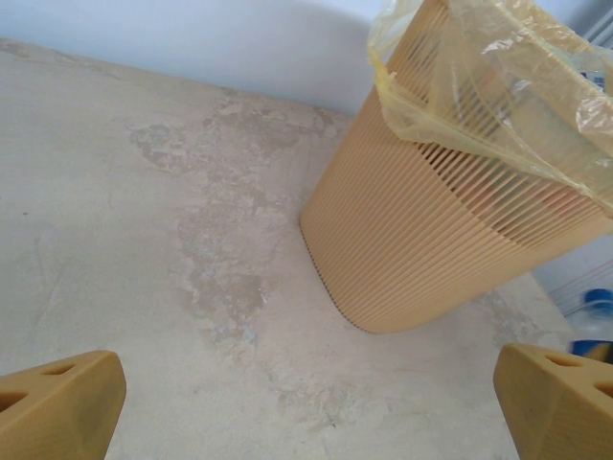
Along the gripper's pointing direction, how far is the fingertip plane from the bin @ (450, 220), in mm? Leave out the unit.

192

Camera view: the bin @ (450, 220) left or right of the gripper?

right

